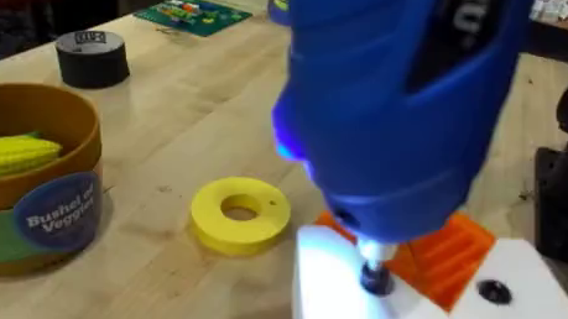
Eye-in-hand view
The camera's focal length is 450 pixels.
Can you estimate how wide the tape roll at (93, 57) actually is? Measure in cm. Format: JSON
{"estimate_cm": 8.5}
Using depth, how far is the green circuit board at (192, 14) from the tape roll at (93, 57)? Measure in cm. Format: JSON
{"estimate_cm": 33.7}
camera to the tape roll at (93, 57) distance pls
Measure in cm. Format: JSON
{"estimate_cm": 56.4}
